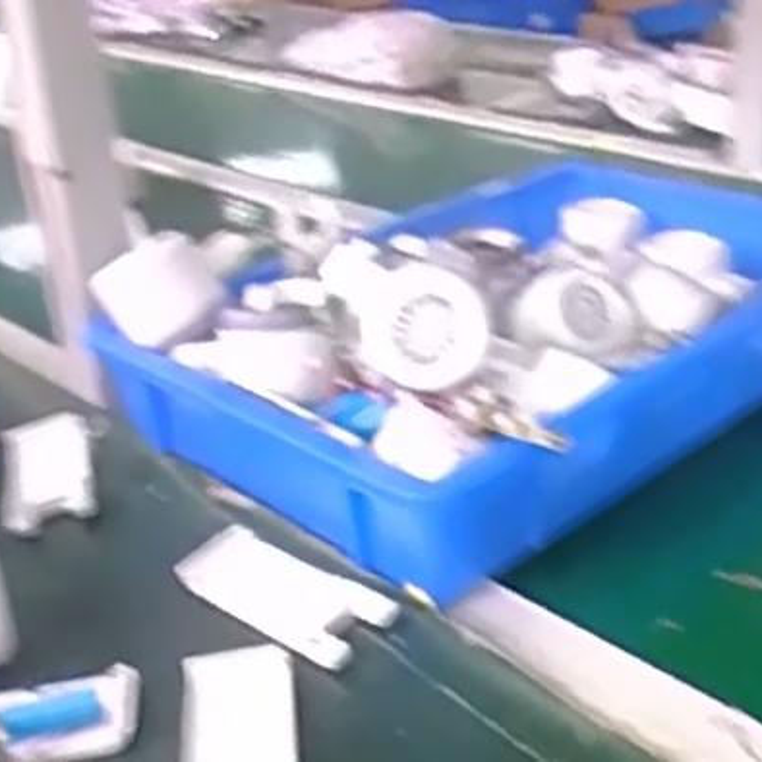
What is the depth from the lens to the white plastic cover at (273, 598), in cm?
53.6
